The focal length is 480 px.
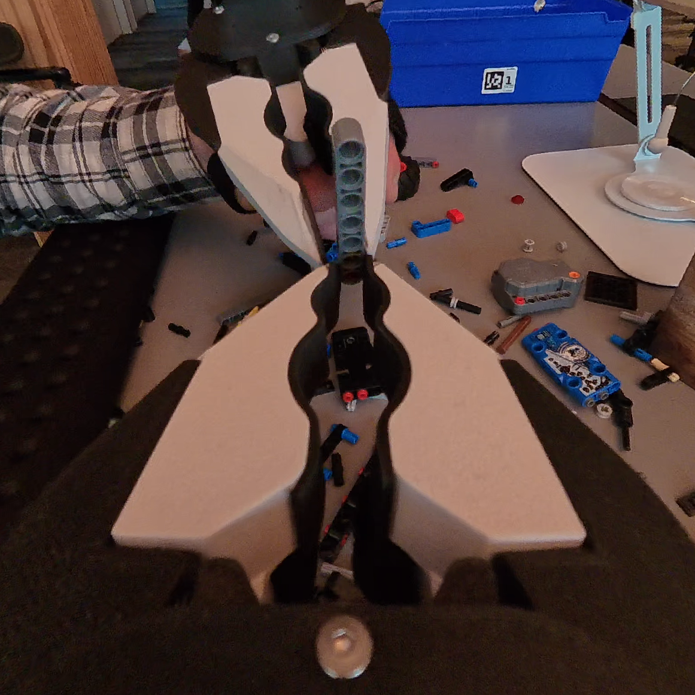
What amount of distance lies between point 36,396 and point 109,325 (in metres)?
0.058

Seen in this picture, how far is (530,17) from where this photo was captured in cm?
52.0

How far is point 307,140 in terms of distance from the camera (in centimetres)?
21.5

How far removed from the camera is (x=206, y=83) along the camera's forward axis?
0.638ft

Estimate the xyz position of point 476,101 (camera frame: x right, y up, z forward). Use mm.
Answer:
(166, 324, 602)

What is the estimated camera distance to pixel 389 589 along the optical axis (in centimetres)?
20.7

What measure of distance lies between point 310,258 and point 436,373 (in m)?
0.080

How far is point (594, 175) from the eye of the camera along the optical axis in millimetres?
448

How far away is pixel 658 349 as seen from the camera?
10.94 inches

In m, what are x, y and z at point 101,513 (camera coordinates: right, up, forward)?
(-0.034, -0.022, 0.068)

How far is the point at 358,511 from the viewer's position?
0.228 meters

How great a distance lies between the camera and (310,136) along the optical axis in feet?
0.687

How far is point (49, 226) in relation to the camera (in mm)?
393

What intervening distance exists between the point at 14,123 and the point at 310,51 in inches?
10.36

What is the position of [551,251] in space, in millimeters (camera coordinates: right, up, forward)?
(158, 78, 371)

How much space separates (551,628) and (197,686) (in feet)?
0.119
